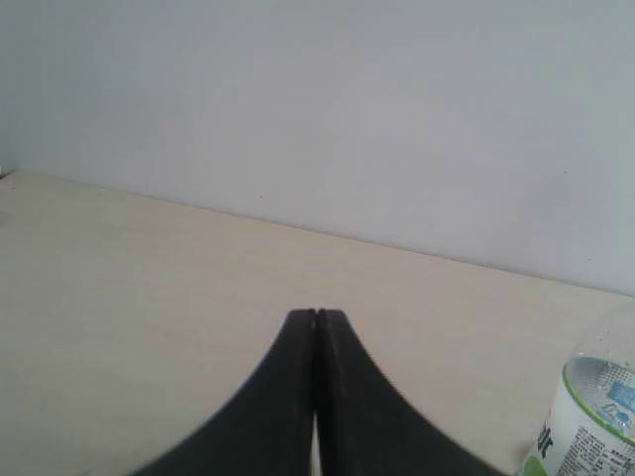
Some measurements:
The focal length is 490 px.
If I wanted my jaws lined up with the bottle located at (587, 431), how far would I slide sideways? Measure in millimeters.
137 mm right.
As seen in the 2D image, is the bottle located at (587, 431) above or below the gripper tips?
Below.
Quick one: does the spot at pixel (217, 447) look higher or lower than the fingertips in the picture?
Lower.
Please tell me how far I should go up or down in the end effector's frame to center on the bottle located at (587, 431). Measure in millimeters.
119 mm down.
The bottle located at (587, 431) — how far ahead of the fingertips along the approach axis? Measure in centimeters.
9.6 cm.
